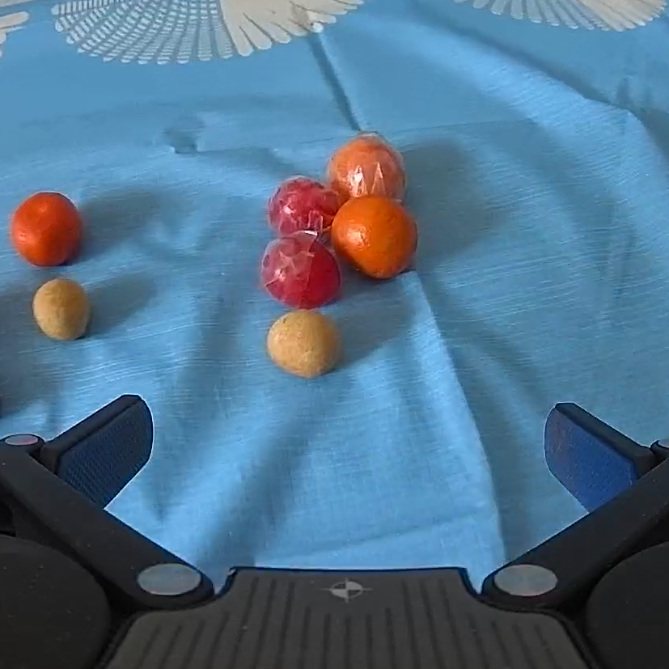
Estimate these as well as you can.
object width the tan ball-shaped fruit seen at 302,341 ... 0.03 m.
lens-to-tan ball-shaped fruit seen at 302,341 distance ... 0.22 m.
